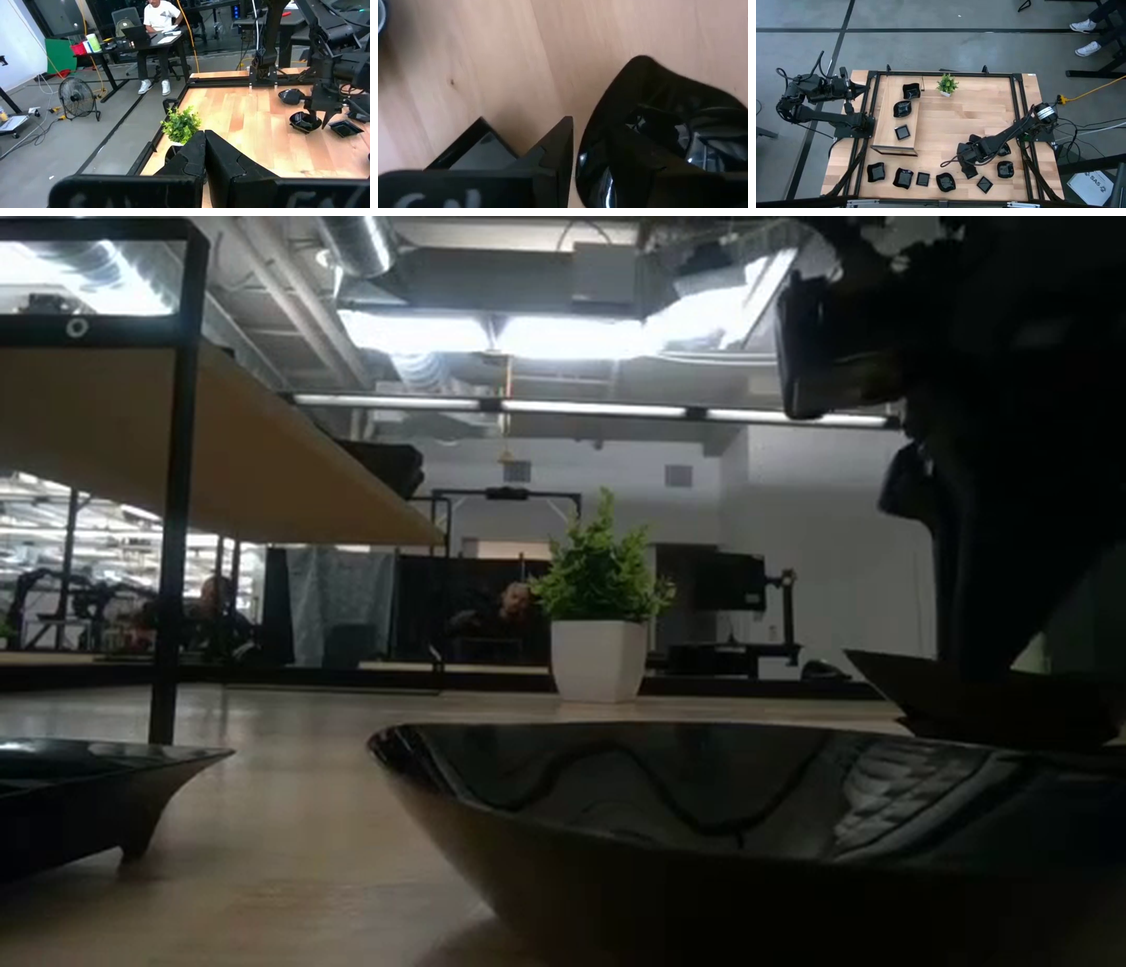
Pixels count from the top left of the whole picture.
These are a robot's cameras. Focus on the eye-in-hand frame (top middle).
what in-plane offset gets the end effector aligned with the glossy black wavy-rimmed plate near column 671, row 140 in the wrist cam view
1. left 1.5 inches, then down 0.0 inches
2. right 1.5 inches, then down 0.0 inches
2
